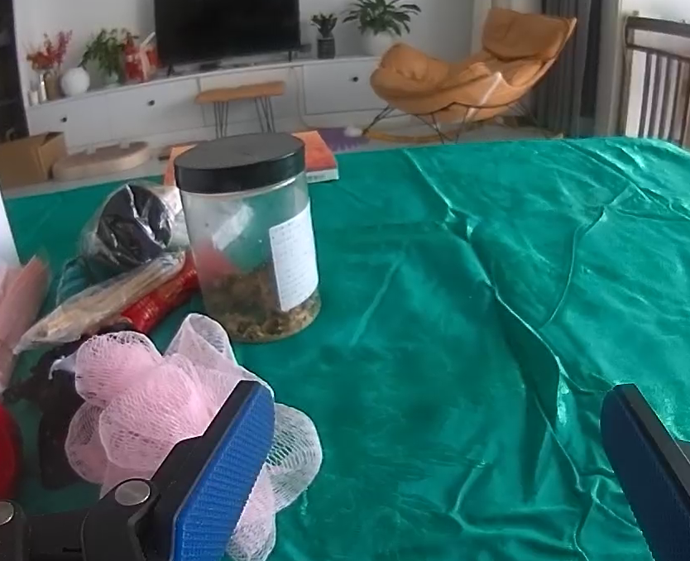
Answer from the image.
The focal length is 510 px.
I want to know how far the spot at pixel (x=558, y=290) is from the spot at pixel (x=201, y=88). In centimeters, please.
roughly 282.2 cm
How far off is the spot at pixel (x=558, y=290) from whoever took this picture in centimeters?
Roughly 36.2 cm.
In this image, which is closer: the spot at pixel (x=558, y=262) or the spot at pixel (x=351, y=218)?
The spot at pixel (x=558, y=262).
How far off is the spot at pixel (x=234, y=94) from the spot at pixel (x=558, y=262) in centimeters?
I'd say 253.5 cm.
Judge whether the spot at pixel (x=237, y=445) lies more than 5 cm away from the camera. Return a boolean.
true
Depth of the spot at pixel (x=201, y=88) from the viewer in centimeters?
It's about 274.9 cm away.
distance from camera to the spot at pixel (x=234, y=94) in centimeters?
Estimated at 259.9 cm.
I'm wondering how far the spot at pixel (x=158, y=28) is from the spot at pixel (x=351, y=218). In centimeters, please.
Somewhere around 285.7 cm.
